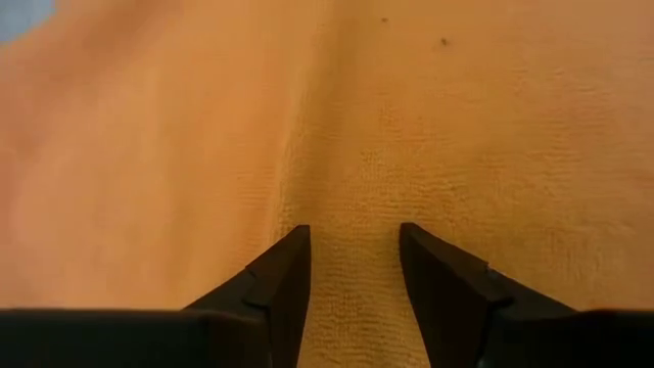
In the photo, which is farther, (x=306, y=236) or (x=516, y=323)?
(x=306, y=236)

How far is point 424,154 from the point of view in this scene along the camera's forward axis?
0.11 metres

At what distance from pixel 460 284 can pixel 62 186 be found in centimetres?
17.8

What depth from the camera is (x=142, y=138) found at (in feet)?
0.48

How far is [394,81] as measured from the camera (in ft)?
0.39

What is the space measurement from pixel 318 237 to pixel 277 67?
6.9 cm

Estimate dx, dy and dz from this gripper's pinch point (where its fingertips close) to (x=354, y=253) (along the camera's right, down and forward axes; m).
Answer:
(-0.002, 0.003, 0.003)

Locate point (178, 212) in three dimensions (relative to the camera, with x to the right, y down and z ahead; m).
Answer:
(-0.063, 0.010, 0.136)

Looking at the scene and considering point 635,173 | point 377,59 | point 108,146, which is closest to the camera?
point 635,173

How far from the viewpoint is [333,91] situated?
123 mm

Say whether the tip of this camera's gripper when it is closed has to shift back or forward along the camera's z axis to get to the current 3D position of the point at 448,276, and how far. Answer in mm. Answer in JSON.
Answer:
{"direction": "back", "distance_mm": 32}

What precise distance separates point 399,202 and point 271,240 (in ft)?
0.16

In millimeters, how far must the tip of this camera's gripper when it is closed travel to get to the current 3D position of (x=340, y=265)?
10

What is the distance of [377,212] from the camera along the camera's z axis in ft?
0.37

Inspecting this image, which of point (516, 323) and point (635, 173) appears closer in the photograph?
point (516, 323)

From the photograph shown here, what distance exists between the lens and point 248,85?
5.36 inches

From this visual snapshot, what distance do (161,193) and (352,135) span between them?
84 mm

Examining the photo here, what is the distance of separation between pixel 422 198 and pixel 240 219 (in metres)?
0.07

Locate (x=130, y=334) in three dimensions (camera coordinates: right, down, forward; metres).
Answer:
(-0.021, 0.016, 0.035)

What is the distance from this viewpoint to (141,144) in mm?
146

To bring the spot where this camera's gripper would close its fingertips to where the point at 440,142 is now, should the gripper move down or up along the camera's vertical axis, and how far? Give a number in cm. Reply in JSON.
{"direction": "up", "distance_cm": 3.4}

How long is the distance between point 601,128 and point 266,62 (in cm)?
11.8

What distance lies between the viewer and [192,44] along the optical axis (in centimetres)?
14.6

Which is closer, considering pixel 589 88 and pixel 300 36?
pixel 589 88

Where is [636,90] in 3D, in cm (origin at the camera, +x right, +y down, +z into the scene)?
(9.0, -2.8, 9.6)

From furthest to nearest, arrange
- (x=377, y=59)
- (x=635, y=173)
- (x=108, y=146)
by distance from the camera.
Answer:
(x=108, y=146), (x=377, y=59), (x=635, y=173)

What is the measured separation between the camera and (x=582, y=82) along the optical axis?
10.1 centimetres
